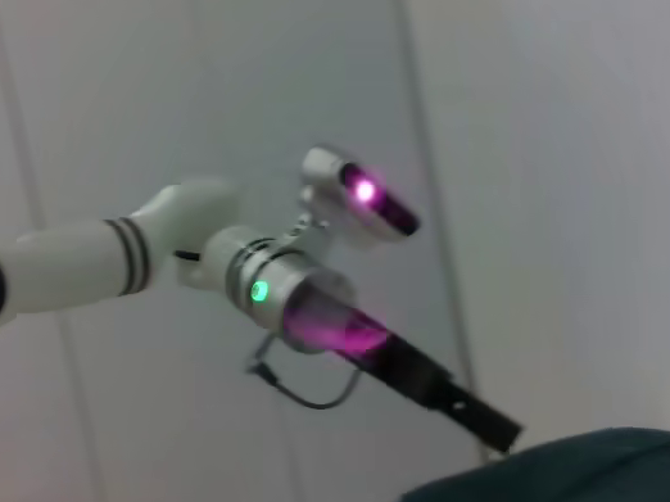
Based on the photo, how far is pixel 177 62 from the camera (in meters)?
1.178

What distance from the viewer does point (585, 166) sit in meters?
0.901

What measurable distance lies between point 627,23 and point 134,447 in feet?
3.007

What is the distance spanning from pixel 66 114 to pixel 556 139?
0.711 metres

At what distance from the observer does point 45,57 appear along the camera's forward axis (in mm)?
1167

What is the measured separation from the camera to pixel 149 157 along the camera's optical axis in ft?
3.893

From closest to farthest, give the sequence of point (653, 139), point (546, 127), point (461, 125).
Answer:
point (653, 139) → point (546, 127) → point (461, 125)

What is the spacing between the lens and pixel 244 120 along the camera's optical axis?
119.4 centimetres

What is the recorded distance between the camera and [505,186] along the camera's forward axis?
3.680ft

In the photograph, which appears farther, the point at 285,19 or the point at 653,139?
the point at 285,19

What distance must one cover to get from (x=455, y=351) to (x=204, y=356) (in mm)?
409

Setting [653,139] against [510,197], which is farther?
[510,197]

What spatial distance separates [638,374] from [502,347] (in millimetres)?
375

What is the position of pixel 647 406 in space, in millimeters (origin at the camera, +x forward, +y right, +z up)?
(888, 357, -178)

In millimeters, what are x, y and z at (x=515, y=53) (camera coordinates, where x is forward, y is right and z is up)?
(1010, 235, 257)

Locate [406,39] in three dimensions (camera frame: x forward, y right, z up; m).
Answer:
(1.203, 0.110, 0.328)

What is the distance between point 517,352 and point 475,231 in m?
0.200

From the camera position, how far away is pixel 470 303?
127.4cm

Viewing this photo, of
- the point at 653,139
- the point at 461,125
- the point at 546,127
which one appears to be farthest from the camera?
the point at 461,125

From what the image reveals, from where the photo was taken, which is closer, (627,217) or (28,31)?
(627,217)

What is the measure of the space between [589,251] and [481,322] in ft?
1.184

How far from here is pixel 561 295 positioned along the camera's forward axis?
1.030 metres

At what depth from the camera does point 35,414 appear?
3.947 ft
